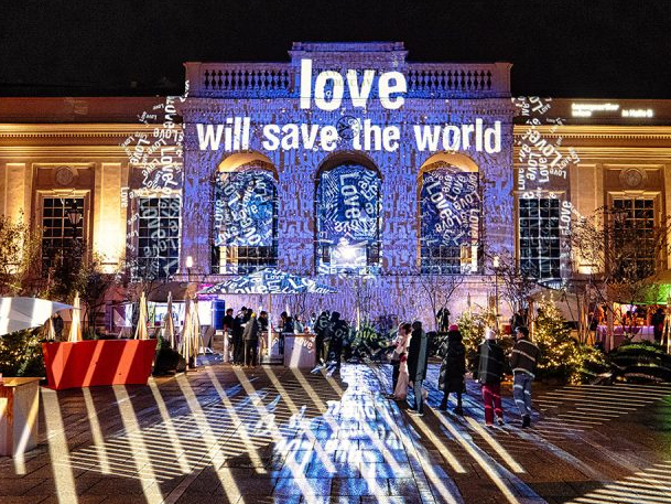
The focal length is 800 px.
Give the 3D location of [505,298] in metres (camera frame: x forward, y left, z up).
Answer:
(26.72, -5.68, -1.55)

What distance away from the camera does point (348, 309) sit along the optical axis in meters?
27.1

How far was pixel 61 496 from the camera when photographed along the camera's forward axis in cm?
741

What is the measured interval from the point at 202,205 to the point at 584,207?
46.3 ft

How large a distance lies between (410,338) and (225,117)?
17.9m

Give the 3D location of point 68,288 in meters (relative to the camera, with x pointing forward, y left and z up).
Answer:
(27.54, 8.96, -1.21)

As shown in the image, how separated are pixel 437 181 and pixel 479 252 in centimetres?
332

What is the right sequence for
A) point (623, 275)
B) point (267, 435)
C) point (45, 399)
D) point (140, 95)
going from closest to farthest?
point (267, 435) → point (45, 399) → point (623, 275) → point (140, 95)

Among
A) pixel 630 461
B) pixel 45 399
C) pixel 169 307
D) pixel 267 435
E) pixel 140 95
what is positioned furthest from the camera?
pixel 140 95

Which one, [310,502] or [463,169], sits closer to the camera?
[310,502]

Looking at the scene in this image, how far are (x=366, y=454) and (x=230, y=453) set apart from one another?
5.06 ft

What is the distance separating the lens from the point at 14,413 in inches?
366

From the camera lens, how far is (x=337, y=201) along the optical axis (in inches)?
1172

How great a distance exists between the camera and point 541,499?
7.22m

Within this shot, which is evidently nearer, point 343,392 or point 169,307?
point 343,392

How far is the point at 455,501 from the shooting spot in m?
7.13

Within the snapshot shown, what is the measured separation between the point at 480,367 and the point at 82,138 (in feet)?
76.7

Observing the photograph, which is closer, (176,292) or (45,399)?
(45,399)

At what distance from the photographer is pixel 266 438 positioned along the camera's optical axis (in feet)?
33.8

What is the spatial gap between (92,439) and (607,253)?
20225 mm

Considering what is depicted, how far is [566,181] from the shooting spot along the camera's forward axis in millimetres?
29843

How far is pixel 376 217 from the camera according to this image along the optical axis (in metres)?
29.6

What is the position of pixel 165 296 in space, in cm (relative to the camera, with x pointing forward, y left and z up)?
(2591, 539, -140)
